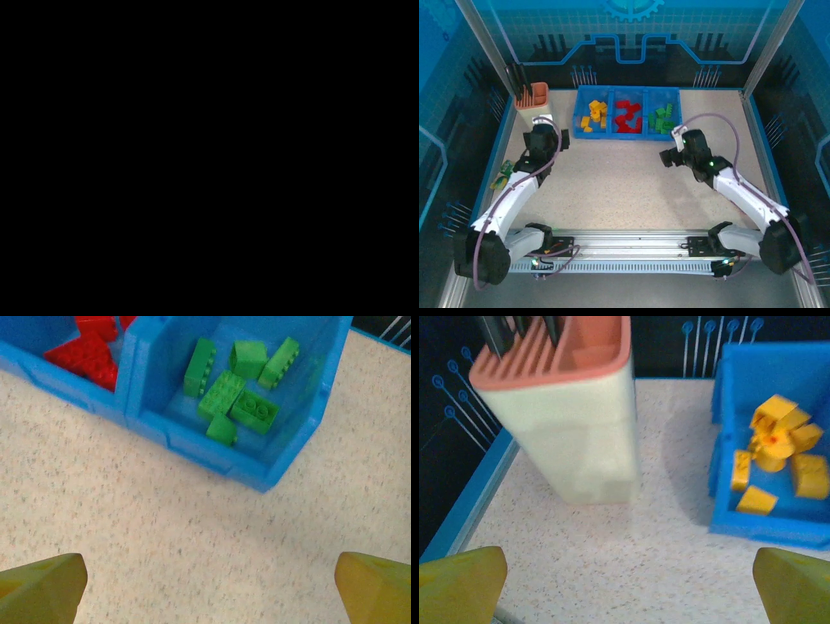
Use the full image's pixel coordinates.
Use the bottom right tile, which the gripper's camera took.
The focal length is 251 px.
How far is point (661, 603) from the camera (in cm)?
26.4
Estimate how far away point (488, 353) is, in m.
0.217
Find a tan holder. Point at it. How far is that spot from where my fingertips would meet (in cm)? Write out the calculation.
Where the fingertips would meet: at (627, 561), depth: about 9.3 cm
Tan holder: at (573, 425), depth: about 21.7 cm
Ahead = object depth - fingertip depth = 21.7 - 9.3 = 12.4 cm
Right of the fingertips: about -4.5 cm
Down from the fingertips: about -7.3 cm
Total distance = sqrt(ahead^2 + right^2 + down^2) = sqrt(12.4^2 + (-4.5)^2 + (-7.3)^2) = 15.1 cm
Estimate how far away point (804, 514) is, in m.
0.295
